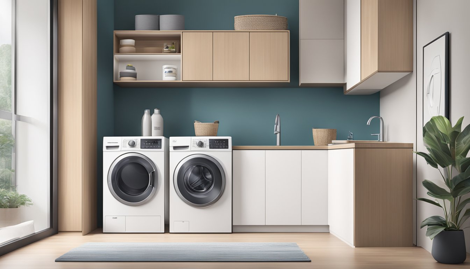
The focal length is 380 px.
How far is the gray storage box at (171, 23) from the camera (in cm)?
391.8
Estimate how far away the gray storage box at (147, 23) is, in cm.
393.8
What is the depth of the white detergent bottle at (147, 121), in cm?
378.3
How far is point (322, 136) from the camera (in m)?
3.854
